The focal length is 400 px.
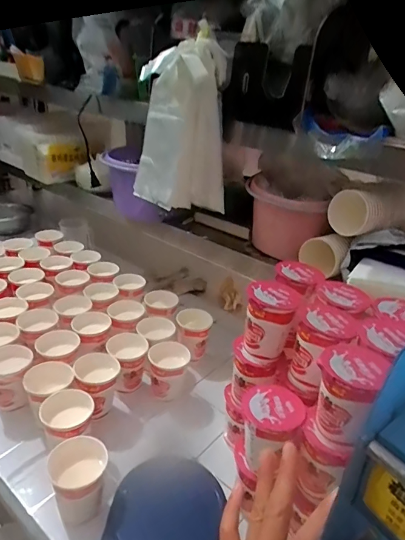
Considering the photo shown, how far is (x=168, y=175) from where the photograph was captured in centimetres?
68.5

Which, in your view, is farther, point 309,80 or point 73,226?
point 73,226

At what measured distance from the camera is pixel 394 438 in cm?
24.5

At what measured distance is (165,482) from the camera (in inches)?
19.02

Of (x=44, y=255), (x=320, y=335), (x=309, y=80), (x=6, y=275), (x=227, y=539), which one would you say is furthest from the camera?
(x=44, y=255)

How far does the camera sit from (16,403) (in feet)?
1.990

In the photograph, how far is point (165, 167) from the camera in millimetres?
680

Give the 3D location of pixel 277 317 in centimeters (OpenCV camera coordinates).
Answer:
(9.2, 5.8, 48.7)

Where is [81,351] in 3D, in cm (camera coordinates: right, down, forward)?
(-20.1, 13.4, 66.3)

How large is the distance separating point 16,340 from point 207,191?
411 millimetres

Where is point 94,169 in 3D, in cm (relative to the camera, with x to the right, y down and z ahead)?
(-25.1, -23.4, 93.0)

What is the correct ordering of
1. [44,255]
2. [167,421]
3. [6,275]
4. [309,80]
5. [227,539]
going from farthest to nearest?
[44,255] → [6,275] → [167,421] → [309,80] → [227,539]

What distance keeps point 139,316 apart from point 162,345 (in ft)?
0.338

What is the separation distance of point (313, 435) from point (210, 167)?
0.449 metres

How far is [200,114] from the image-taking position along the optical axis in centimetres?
63.7

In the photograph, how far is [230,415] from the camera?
1.866 feet

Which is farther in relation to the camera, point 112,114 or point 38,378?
point 112,114

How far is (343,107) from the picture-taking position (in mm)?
560

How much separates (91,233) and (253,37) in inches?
24.54

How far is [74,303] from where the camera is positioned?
769 millimetres

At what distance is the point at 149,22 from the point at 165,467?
27.19 inches

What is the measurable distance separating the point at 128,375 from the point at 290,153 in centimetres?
45.6
